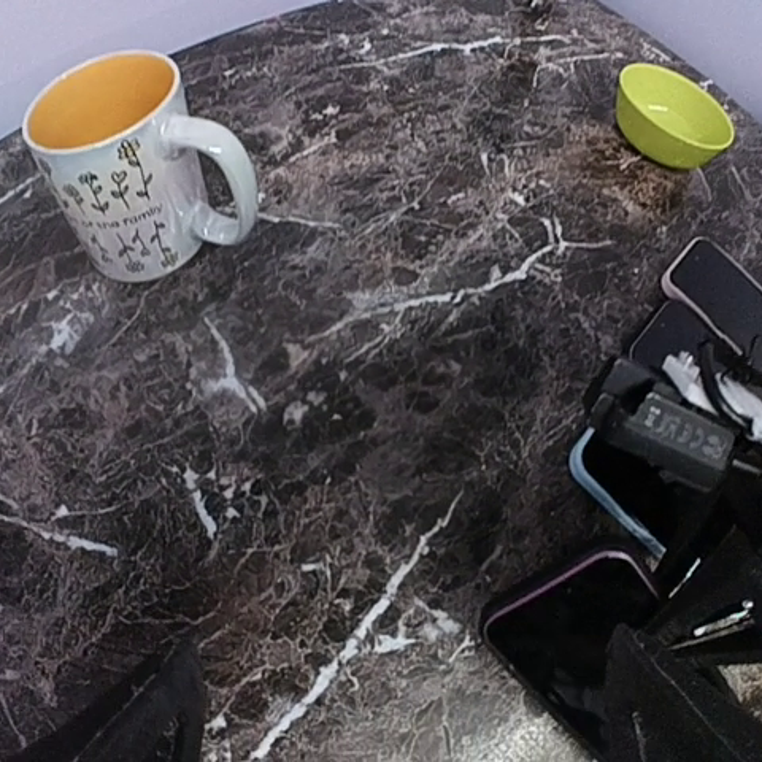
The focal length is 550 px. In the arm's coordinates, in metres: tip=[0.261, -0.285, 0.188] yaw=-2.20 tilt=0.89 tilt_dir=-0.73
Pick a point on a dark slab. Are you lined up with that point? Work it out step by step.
Dark slab: pixel (351, 388)
Where the gripper would land if lowered straight down: (361, 649)
Offset right in the picture ≈ -0.007 m
Offset up in the picture ≈ 0.139 m
Picture right, in the arm's axes = (cos(yaw), sin(yaw)) = (cos(-2.20), sin(-2.20)) = (-0.589, -0.808)
Picture up, in the arm's axes = (-sin(yaw), cos(yaw)) = (0.808, -0.589)
Move = offset right × picture right + offset up × picture up = -0.007 × (-0.589, -0.808) + 0.139 × (0.808, -0.589) = (0.116, -0.076) m
New position = tip + move = (0.261, -0.285) + (0.116, -0.076) = (0.377, -0.361) m
Distance to move = √(0.116² + (-0.076)²) = 0.139 m
Lined up (within 0.02 m)? 0.139 ≥ 0.02, so no
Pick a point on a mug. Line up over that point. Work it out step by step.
Mug: pixel (129, 154)
Where the gripper would land if lowered straight down: (361, 649)
Offset right in the picture ≈ -0.121 m
Offset up in the picture ≈ 0.206 m
Picture right, in the arm's axes = (cos(yaw), sin(yaw)) = (cos(-2.20), sin(-2.20)) = (-0.589, -0.808)
Picture up, in the arm's axes = (-sin(yaw), cos(yaw)) = (0.808, -0.589)
Move = offset right × picture right + offset up × picture up = -0.121 × (-0.589, -0.808) + 0.206 × (0.808, -0.589) = (0.238, -0.024) m
New position = tip + move = (0.261, -0.285) + (0.238, -0.024) = (0.499, -0.309) m
Distance to move = √(0.238² + (-0.024)²) = 0.239 m
Lined up before moving (within 0.02 m)? 0.239 ≥ 0.02, so no
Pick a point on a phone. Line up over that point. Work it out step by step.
Phone: pixel (704, 278)
Where the gripper would land if lowered straight down: (361, 649)
Offset right in the picture ≈ 0.242 m
Offset up in the picture ≈ 0.228 m
Picture right, in the arm's axes = (cos(yaw), sin(yaw)) = (cos(-2.20), sin(-2.20)) = (-0.589, -0.808)
Picture up, in the arm's axes = (-sin(yaw), cos(yaw)) = (0.808, -0.589)
Move = offset right × picture right + offset up × picture up = 0.242 × (-0.589, -0.808) + 0.228 × (0.808, -0.589) = (0.042, -0.330) m
New position = tip + move = (0.261, -0.285) + (0.042, -0.330) = (0.303, -0.615) m
Distance to move = √(0.042² + (-0.330)²) = 0.333 m
Lined up before moving (within 0.02 m)? 0.333 ≥ 0.02, so no
